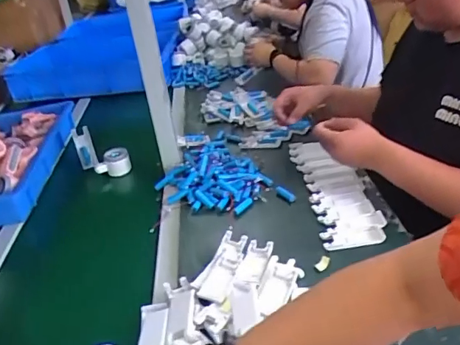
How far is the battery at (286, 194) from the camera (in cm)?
94.8
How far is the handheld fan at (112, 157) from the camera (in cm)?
114.8
